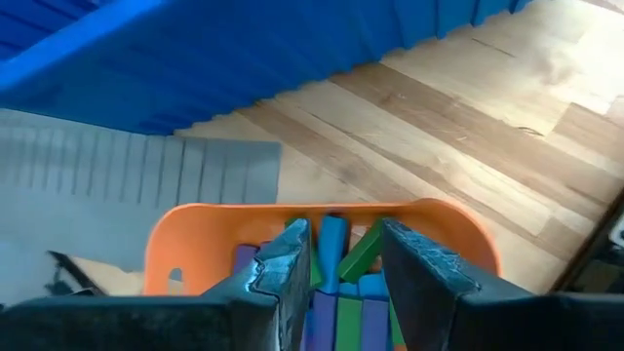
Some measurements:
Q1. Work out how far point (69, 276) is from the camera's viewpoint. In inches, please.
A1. 18.2 inches

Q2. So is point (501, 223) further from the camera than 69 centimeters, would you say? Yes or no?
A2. no

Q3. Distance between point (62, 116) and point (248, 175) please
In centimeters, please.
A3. 19.2 centimeters

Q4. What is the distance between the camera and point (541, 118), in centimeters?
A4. 29.5 centimeters

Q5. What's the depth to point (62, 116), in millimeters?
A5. 305 millimeters

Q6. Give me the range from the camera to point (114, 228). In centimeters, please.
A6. 44.4 centimeters

